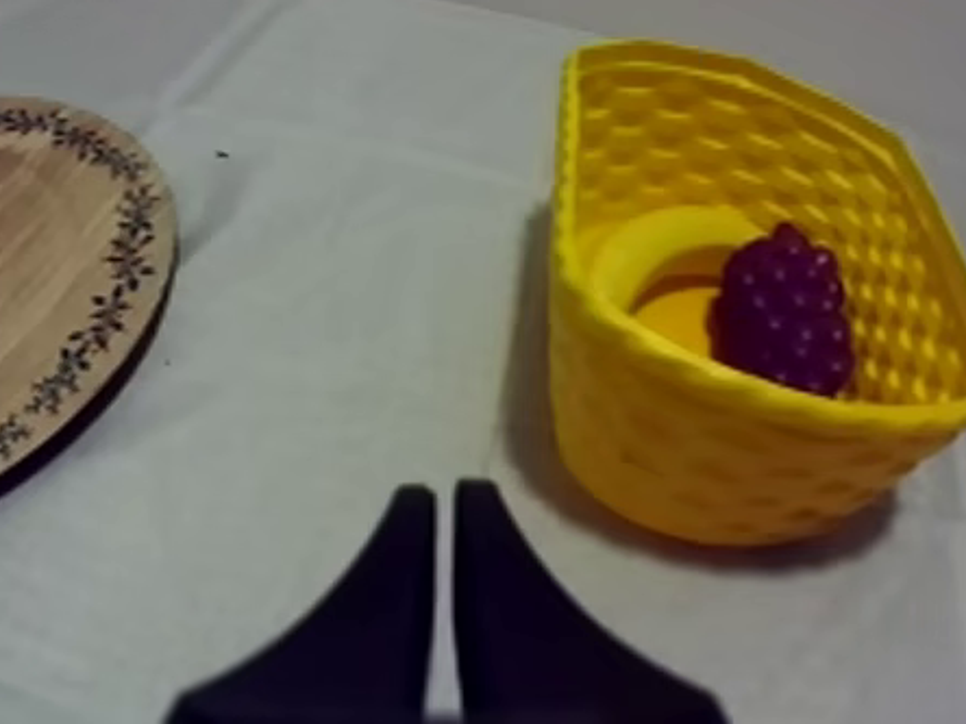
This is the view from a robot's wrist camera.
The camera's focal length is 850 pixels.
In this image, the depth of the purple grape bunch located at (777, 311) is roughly 36.0 cm.
